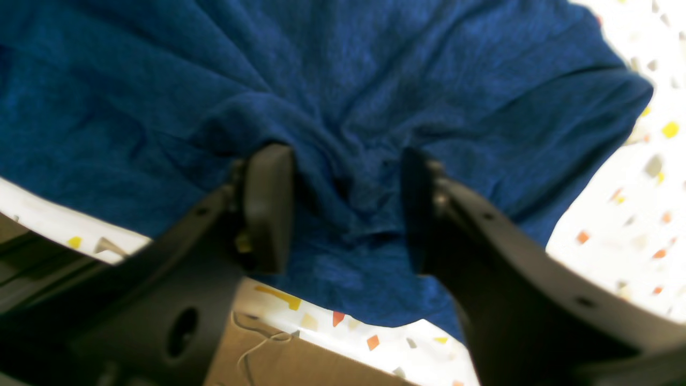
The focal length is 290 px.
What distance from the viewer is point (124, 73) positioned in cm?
13.1

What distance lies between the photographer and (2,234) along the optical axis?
23.1 centimetres

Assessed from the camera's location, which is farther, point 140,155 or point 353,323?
point 353,323

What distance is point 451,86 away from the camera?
13.5cm

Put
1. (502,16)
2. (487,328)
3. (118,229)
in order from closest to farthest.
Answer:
(487,328) → (502,16) → (118,229)

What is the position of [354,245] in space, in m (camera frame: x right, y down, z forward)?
(0.005, 0.027, 0.151)

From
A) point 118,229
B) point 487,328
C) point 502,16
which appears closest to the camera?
point 487,328

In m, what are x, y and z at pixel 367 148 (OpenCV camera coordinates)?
(0.011, -0.022, 0.140)

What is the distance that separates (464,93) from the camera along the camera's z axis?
0.446 feet

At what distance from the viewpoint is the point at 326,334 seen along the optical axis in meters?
0.184

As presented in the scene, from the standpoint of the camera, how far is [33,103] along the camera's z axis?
0.133m

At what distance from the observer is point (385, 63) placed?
0.134 meters

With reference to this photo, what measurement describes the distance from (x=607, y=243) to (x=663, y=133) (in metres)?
0.069

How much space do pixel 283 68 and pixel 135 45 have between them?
65 millimetres

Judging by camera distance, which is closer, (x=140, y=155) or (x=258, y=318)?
(x=140, y=155)

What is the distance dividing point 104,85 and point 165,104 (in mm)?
28

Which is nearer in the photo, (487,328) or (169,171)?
(487,328)

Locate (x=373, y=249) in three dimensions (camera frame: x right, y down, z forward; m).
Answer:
(0.015, 0.029, 0.152)

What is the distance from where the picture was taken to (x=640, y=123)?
6.30 inches

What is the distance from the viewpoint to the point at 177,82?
0.132 metres

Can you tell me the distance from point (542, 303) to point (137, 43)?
17.1 cm

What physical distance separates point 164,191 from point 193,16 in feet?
0.266

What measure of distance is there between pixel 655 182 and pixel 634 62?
0.071 metres
